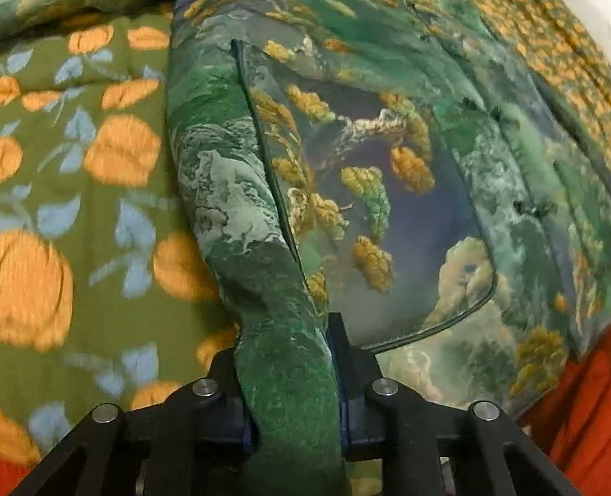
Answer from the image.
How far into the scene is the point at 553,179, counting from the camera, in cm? Approximately 26.7 cm.
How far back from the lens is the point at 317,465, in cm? 6.3 cm from the camera.
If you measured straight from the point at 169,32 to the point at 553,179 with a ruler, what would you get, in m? 0.368 m or so.
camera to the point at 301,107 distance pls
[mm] Somewhere near 154 mm.
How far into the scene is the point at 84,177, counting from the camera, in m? Close to 0.130 m.
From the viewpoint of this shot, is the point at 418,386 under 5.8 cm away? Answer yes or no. no
